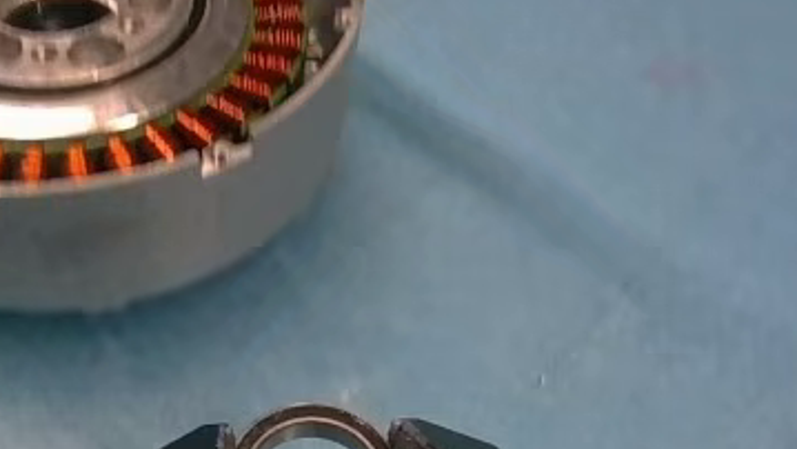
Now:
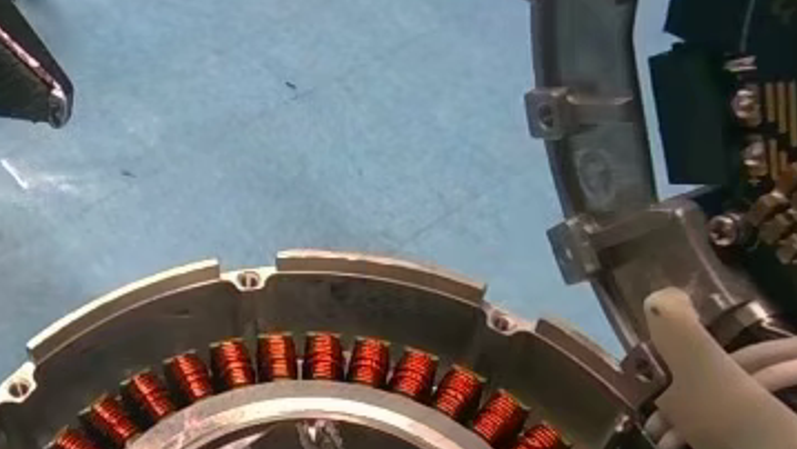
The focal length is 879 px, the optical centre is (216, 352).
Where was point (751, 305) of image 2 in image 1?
out of view
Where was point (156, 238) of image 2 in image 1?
out of view
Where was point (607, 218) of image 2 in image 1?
out of view
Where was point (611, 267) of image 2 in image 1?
out of view
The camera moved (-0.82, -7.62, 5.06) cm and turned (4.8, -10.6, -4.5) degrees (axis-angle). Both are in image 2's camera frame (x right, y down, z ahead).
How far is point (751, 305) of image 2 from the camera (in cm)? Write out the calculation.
Same point in image 1: out of view, so can't triangulate
Depth: about 9.0 cm
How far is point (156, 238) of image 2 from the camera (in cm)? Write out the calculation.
Same point in image 1: out of view, so can't triangulate
Depth: about 17.3 cm
